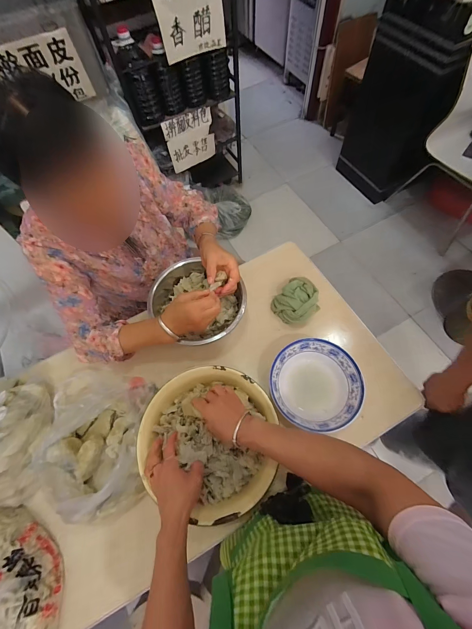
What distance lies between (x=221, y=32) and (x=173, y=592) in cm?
174.6

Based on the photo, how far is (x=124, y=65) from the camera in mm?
1129

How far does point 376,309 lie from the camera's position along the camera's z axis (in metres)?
1.644

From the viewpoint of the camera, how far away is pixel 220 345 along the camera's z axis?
0.704 metres

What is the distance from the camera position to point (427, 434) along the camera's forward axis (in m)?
0.655

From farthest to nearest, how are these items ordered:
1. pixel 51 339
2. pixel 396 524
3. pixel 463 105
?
pixel 463 105 > pixel 51 339 > pixel 396 524

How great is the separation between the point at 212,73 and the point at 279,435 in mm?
1602

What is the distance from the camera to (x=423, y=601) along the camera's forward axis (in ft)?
0.652

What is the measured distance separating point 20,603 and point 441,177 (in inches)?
79.85

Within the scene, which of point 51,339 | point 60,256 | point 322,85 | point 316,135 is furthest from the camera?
point 316,135

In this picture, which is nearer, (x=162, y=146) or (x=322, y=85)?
(x=162, y=146)

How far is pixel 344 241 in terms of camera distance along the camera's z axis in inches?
65.66

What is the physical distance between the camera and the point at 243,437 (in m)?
0.453

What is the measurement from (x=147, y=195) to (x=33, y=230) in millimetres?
278

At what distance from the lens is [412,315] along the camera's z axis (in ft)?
4.889

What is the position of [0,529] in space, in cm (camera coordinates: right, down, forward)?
(-44.0, 40.1, 50.9)

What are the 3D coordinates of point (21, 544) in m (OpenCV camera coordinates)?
(-0.392, 0.421, 0.498)

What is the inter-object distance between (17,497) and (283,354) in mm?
619

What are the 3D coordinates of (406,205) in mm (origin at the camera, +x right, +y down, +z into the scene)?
(1008, -648, 1614)

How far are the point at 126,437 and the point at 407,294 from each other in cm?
157.2

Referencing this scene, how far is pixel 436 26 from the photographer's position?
1.037m

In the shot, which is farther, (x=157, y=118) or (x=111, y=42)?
(x=157, y=118)
